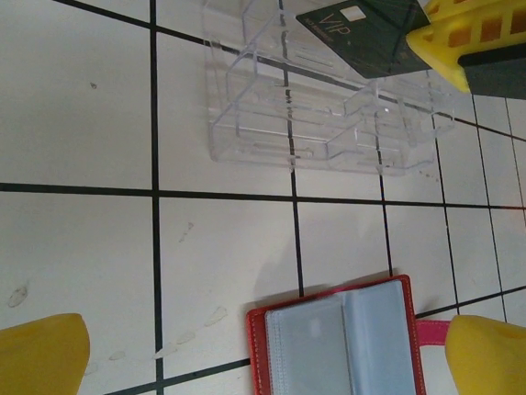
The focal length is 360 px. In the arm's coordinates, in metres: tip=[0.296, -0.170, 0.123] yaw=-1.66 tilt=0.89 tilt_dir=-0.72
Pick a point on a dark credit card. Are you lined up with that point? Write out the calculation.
Dark credit card: at (362, 26)
Spot straight below the gripper: (132, 306)
Error right in the picture ≈ 0.070 m
Error up in the picture ≈ 0.134 m
Picture right, in the arm's axes = (cos(yaw), sin(yaw)) = (cos(-1.66), sin(-1.66)) = (-0.089, -0.996)
Picture up, in the arm's axes = (-sin(yaw), cos(yaw)) = (0.996, -0.089)
Move = error right · picture right + error up · picture up = 0.070 · (-0.089, -0.996) + 0.134 · (0.996, -0.089) = (0.127, -0.082) m
Target = tip + move = (0.296, -0.170) + (0.127, -0.082) = (0.423, -0.252) m
Distance to move = √(0.127² + (-0.082)²) = 0.151 m
Lined up (within 0.02 m)? 0.151 ≥ 0.02, so no
